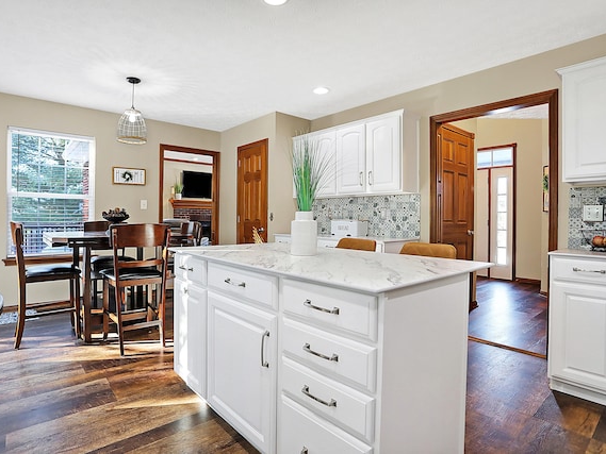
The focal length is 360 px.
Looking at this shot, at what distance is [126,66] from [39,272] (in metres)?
2.02

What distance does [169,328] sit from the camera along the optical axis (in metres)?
3.52

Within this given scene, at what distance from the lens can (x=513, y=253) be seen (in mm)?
6294

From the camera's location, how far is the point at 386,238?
3.77 meters

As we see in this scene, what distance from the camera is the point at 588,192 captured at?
9.11 feet

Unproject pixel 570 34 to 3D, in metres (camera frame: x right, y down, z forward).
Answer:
(1.99, -1.44, 2.75)

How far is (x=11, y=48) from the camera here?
289cm

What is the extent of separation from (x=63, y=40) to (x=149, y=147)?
2331mm

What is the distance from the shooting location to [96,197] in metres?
4.60

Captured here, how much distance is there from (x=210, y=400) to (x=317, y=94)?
3308 millimetres

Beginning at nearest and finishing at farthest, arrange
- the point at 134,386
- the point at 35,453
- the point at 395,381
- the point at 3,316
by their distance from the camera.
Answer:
the point at 395,381, the point at 35,453, the point at 134,386, the point at 3,316

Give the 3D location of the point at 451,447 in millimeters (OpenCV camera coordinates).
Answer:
(589, 879, 1459)

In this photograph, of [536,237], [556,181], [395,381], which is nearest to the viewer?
[395,381]

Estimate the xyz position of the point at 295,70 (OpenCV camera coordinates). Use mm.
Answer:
(-74, -1480, 3415)

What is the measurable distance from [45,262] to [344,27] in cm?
420

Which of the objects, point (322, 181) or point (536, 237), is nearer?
point (322, 181)

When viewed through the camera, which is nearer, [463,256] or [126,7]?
[126,7]

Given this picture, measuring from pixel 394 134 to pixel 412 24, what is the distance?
3.99 ft

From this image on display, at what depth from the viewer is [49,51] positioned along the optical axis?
294 cm

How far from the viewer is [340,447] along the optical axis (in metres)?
1.19

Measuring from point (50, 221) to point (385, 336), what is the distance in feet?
15.5

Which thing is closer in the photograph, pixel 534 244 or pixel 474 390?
pixel 474 390

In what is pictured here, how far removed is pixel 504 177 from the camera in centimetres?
644
